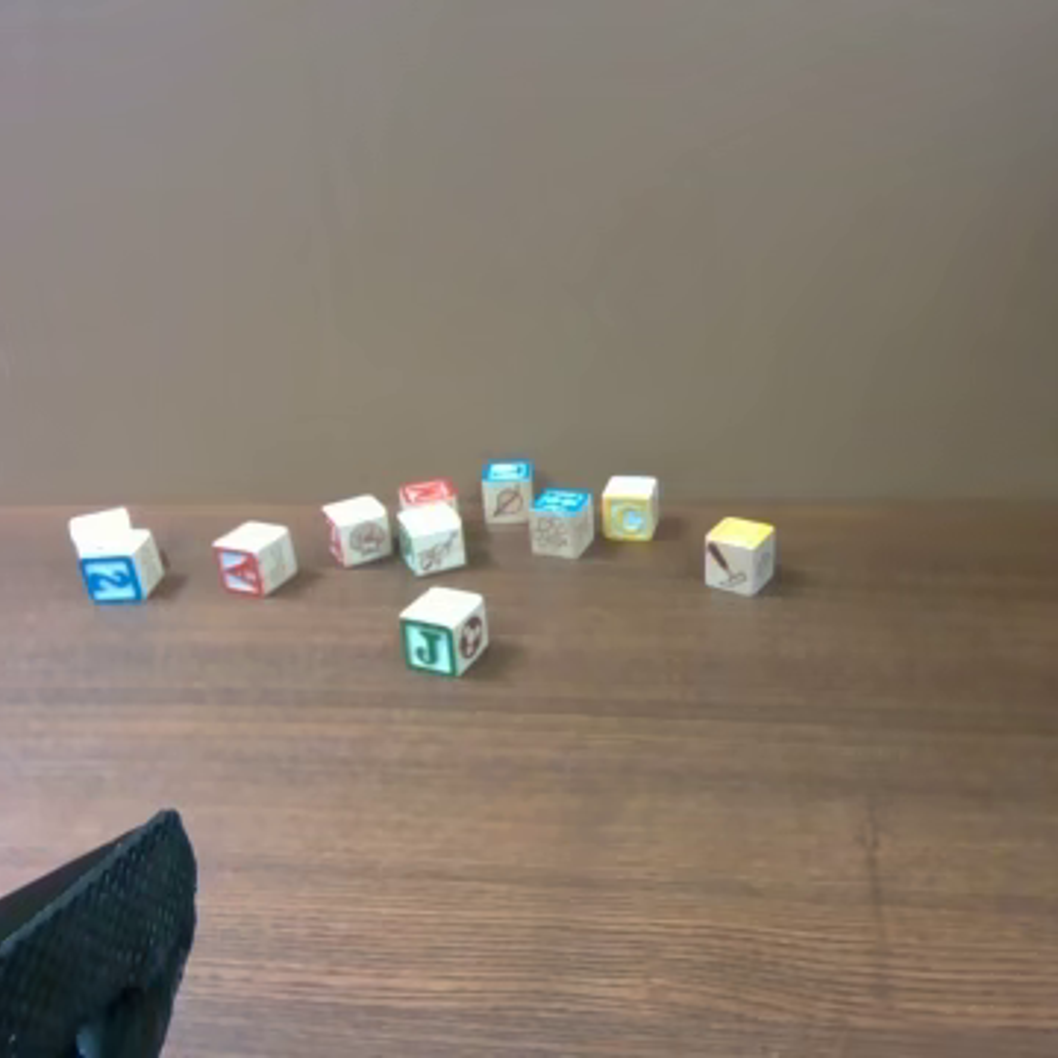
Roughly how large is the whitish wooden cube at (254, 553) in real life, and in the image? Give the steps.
Actual span ≈ 4.4 cm
Opposite edges: (247, 521), (264, 596)
Apparent span = √((264 − 247)² + (596 − 521)²) = 77 px
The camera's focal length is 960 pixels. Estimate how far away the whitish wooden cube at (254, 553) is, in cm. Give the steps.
Depth = focal length × actual span / apparent span = 960 × 4.4 / 77 = 54.9 cm
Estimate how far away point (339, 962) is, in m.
0.312
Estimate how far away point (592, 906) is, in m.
0.332
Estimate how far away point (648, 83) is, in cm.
52.8
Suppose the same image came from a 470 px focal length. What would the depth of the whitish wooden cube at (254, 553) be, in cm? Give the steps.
Depth = focal length × actual span / apparent span = 470 × 4.4 / 77 = 26.9 cm
